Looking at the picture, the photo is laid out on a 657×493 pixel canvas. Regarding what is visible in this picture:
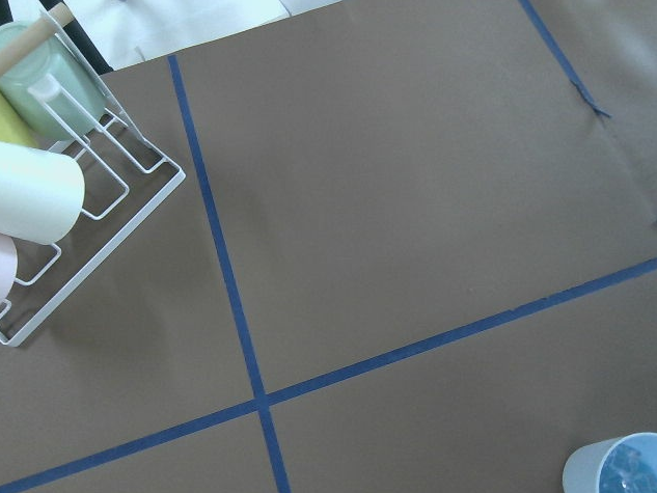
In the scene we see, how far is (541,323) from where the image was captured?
1.389ft

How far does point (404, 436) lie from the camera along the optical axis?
398 millimetres

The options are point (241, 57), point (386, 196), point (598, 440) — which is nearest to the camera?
point (598, 440)

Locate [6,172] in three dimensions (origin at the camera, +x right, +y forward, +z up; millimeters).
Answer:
(-227, 339, 52)

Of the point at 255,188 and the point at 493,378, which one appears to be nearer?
the point at 493,378

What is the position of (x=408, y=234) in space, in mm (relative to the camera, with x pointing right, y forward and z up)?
(76, 459, 12)

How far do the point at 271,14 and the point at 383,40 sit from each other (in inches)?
9.13

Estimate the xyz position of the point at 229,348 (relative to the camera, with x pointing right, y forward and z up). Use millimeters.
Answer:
(-88, 431, -91)

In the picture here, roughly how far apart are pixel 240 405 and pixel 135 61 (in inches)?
20.10

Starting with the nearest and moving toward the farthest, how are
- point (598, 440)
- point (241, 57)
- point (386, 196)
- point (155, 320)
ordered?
point (598, 440) < point (155, 320) < point (386, 196) < point (241, 57)

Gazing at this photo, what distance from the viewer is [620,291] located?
429 millimetres

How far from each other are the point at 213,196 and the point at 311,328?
0.167 metres

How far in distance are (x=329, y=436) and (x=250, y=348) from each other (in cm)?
10.2

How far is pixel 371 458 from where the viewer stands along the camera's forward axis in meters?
0.394

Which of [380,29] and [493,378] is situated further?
[380,29]

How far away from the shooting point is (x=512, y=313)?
428 millimetres

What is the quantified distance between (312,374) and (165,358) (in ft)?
0.436

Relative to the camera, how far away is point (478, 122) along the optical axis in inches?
19.55

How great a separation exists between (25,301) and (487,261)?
434 mm

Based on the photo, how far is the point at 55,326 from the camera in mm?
446

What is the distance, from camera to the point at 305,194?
47.9 cm

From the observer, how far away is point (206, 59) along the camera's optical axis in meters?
0.542

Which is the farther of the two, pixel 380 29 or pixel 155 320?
pixel 380 29
